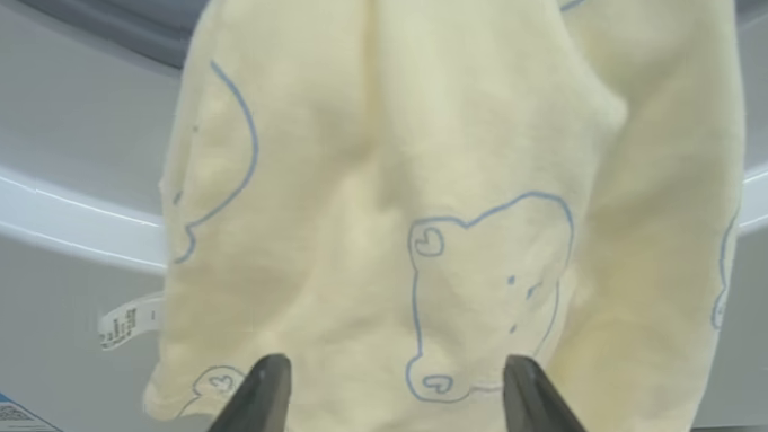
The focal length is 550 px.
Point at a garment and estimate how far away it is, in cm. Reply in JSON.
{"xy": [455, 161], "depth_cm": 14.0}
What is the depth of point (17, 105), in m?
0.15
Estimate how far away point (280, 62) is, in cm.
13.1
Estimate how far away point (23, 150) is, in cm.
16.7
